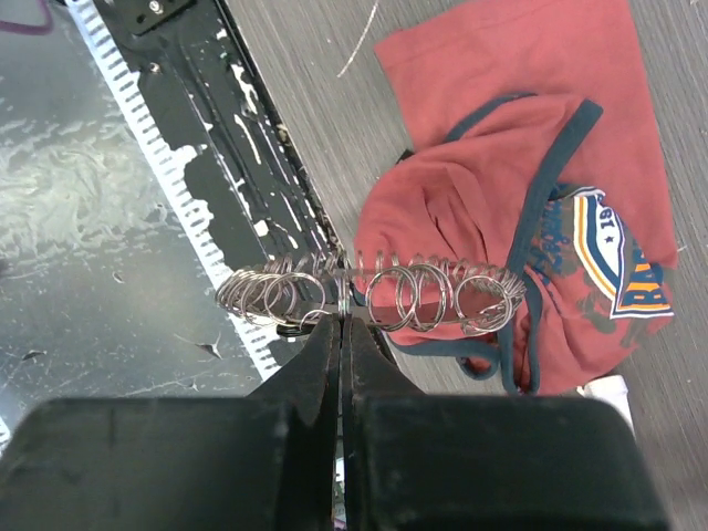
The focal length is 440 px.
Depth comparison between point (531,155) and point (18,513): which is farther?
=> point (531,155)
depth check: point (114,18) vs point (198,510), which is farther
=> point (114,18)
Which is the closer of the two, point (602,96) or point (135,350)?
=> point (602,96)
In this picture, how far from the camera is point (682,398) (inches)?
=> 15.5
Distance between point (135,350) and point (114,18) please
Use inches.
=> 12.8
